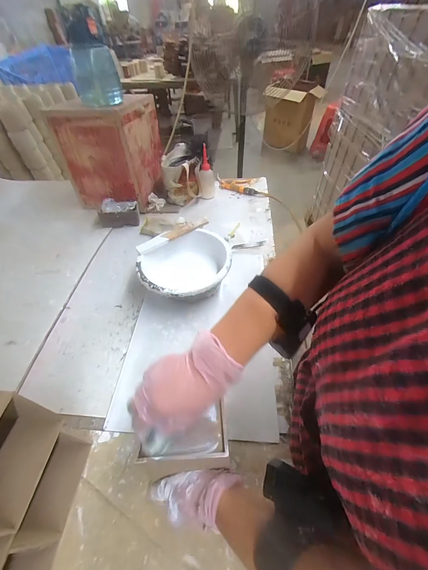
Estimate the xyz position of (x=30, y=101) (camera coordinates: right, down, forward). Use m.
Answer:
(-1.447, -1.444, 1.918)

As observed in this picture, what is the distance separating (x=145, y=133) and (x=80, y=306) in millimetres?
574

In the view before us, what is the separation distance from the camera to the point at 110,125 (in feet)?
2.289

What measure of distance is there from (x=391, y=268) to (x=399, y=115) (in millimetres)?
1060

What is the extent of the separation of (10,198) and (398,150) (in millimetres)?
1321

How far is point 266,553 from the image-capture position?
0.220 meters

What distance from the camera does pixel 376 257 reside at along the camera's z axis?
0.613 feet

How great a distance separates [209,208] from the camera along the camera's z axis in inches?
34.23

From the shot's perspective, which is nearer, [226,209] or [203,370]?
[203,370]

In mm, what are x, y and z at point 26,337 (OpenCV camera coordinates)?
(-402, 112, 520)

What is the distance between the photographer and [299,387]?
348 mm

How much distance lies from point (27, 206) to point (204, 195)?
2.248 ft

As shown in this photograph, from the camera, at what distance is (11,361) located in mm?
478

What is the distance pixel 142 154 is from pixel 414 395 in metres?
0.876

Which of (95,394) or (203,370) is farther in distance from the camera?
(95,394)

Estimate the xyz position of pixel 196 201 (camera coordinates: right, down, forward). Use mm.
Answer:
(-65, -312, 914)

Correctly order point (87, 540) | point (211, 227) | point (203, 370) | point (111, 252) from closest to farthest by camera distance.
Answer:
point (203, 370), point (87, 540), point (111, 252), point (211, 227)

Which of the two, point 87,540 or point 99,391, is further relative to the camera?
point 99,391

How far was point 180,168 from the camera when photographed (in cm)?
81.8

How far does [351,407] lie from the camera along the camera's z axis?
0.514 feet

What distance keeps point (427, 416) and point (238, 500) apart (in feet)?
0.798

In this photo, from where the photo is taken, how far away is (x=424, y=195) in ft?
0.519

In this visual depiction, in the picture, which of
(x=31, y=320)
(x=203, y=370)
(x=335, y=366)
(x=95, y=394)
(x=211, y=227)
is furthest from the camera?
(x=211, y=227)
